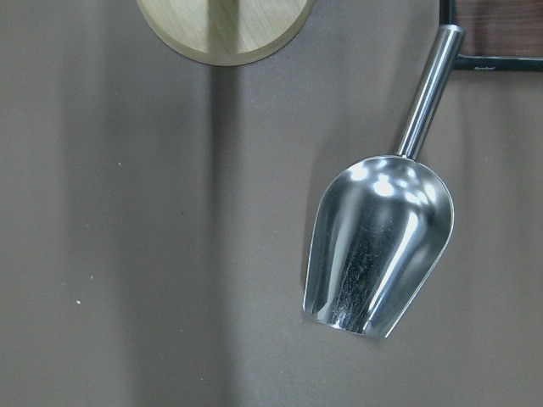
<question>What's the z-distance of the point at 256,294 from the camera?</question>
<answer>The depth is 32.6 cm.</answer>
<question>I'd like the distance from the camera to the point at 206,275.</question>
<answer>Close to 32.6 cm.</answer>
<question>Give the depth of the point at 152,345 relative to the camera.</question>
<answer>32.7 cm from the camera.</answer>
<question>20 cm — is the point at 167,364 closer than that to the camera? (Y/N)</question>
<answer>N.</answer>
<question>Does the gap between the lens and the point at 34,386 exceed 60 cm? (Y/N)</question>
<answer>N.</answer>
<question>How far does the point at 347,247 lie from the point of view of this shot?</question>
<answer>About 30.4 cm.</answer>
